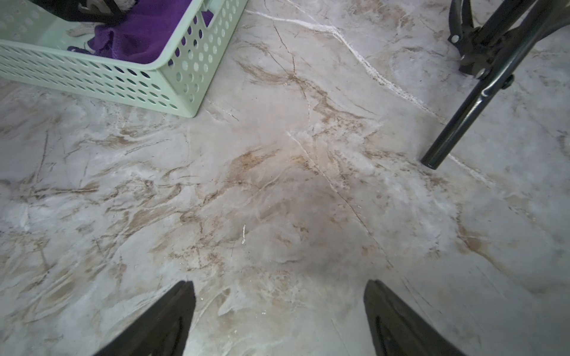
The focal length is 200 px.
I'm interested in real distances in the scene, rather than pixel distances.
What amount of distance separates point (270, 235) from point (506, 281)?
208mm

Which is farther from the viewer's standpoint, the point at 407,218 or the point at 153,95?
the point at 153,95

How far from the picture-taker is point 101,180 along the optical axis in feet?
0.756

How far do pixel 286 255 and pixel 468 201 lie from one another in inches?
7.29

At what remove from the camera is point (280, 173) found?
21.9 centimetres

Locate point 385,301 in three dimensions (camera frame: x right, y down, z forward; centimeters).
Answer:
(4.3, 4.8, 8.1)

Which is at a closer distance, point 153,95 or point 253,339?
point 253,339

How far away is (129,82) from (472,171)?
0.366 m

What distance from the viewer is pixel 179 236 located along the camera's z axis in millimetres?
203

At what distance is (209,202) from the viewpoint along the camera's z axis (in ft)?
0.698

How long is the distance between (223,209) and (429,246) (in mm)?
201

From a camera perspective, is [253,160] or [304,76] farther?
[304,76]

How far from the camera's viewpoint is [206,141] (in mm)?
239

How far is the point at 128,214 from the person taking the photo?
8.45 inches

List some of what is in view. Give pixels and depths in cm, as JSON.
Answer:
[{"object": "basket", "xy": [92, 77], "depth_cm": 21.6}]

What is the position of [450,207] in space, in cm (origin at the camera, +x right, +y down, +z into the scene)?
(16.6, 2.8, 19.5)

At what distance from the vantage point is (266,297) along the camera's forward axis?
17.9 cm

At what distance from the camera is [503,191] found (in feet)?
0.645
